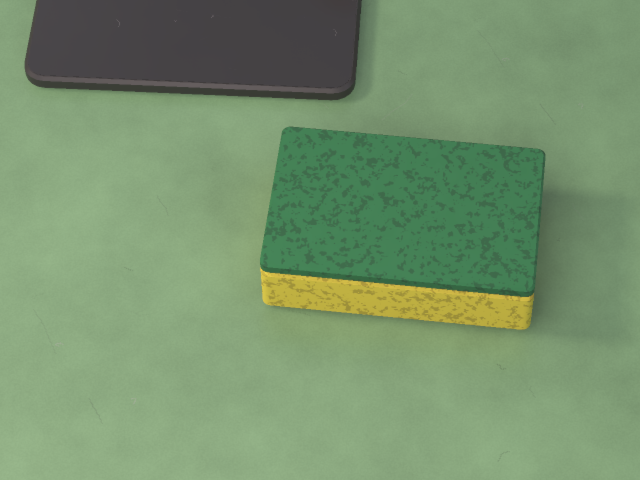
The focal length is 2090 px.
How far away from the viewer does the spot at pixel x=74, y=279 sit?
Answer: 90.2 cm
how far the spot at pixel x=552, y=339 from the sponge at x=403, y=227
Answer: 7.9 cm
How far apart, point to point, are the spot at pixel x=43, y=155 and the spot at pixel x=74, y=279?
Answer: 7.0 cm
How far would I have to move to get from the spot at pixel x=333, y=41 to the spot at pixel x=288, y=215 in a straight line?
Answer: 12.0 cm
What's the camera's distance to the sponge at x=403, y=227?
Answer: 87.6 cm
